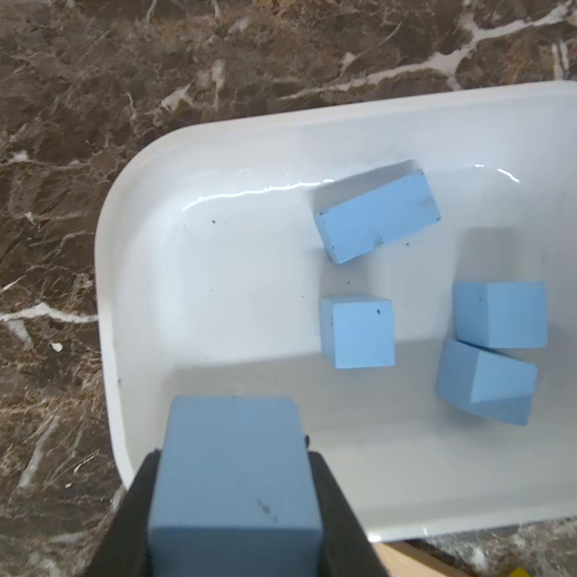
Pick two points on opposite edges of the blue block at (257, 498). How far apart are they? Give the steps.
Physical span ≈ 2.9 cm
Endpoints: (153, 498), (316, 498)
Apparent span = 316 − 153 = 163 px
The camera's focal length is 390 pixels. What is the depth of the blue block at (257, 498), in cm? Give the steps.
Distance = focal length × physical span ÷ apparent span = 390 × 2.9 ÷ 163 = 6.9 cm
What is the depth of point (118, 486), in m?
0.217
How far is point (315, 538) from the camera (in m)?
0.065
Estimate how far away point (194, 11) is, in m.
0.229
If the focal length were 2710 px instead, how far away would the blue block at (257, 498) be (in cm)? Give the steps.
Distance = focal length × physical span ÷ apparent span = 2710 × 2.9 ÷ 163 = 48.2 cm
